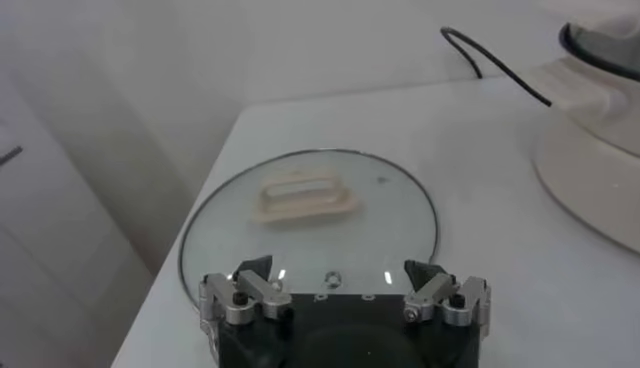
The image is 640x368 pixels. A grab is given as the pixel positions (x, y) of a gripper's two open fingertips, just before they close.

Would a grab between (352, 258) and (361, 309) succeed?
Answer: No

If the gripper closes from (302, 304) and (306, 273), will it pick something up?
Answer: No

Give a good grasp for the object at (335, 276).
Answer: [[331, 303], [333, 270]]

